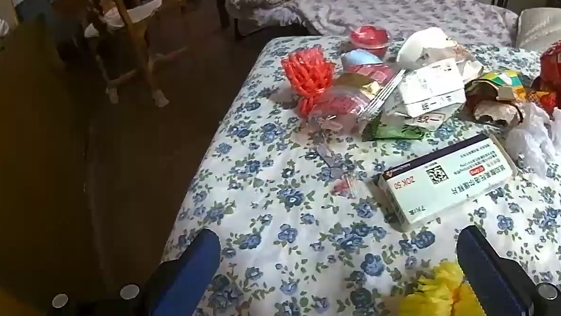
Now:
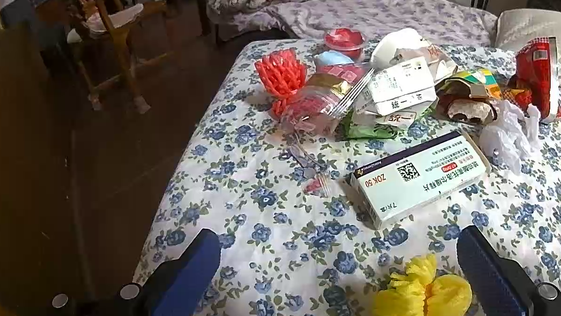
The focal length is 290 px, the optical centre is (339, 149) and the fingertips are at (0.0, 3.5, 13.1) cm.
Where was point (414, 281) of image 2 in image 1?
[442, 285]
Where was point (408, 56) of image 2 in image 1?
[435, 55]
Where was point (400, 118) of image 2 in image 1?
[429, 119]
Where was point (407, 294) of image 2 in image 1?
[435, 298]
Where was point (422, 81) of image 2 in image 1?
[452, 83]
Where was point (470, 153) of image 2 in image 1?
[497, 156]
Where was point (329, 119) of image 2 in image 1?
[358, 119]
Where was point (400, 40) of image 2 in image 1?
[427, 39]
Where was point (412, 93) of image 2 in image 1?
[442, 95]
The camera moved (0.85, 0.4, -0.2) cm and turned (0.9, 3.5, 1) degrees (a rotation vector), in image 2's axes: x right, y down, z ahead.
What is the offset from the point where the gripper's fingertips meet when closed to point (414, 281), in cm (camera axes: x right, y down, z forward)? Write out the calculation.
Same point in image 1: (442, 285)
Lens distortion: too large to triangulate
Depth ≈ 14.3 cm
Right of the camera ≈ 4.1 cm
Down from the camera ≈ 7.3 cm
From the fingertips = (right, down, depth) - fingertips = (4.1, 7.3, 14.3) - (0.0, 3.5, 13.1) = (4.1, 3.8, 1.2) cm
Between the fingers? no
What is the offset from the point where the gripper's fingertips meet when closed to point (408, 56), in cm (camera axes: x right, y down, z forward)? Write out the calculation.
Same point in image 1: (435, 55)
Lens distortion: small
Corrected for the turn = (435, 55) rotated by (-0.9, -3.5, -1) degrees = (414, 60)
Shift in x = 414 - 408 = 6 px, too small to triangulate
Depth ≈ 31.8 cm
Right of the camera ≈ 8.1 cm
Down from the camera ≈ -10.8 cm
From the fingertips = (right, down, depth) - fingertips = (8.1, -10.8, 31.8) - (0.0, 3.5, 13.1) = (8.1, -14.3, 18.7) cm
Between the fingers? no
